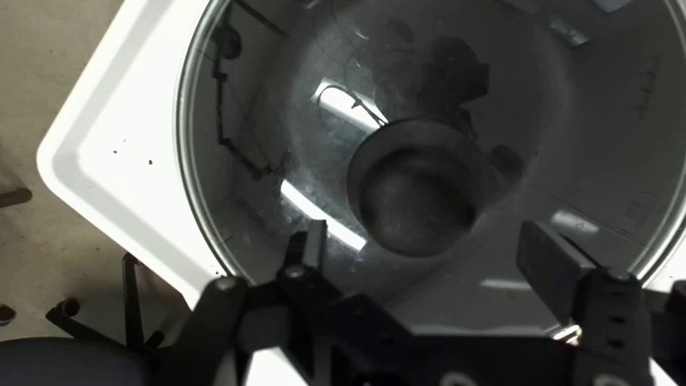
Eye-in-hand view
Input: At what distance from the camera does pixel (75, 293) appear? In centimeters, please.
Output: Close to 136.3 cm.
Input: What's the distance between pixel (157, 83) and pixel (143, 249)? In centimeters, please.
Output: ~14.0 cm
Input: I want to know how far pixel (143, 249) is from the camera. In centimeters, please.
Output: Roughly 35.0 cm from the viewpoint.
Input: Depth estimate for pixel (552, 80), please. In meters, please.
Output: About 0.270 m from the camera.
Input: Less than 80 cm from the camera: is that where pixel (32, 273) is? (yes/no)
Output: no
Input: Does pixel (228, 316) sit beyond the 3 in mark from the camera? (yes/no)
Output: yes
